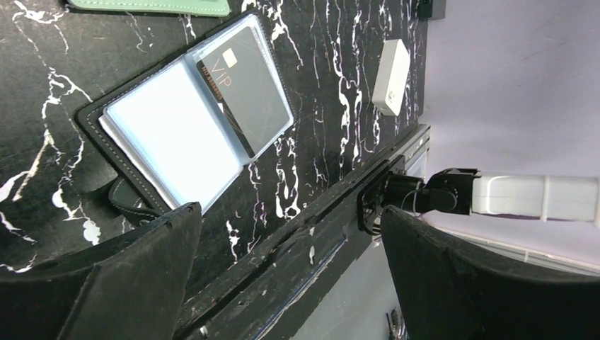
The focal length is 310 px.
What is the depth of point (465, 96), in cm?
67.5
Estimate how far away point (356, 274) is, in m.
0.520
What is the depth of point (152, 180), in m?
0.189
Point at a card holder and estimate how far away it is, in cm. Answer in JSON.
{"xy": [161, 156], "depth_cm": 19.1}
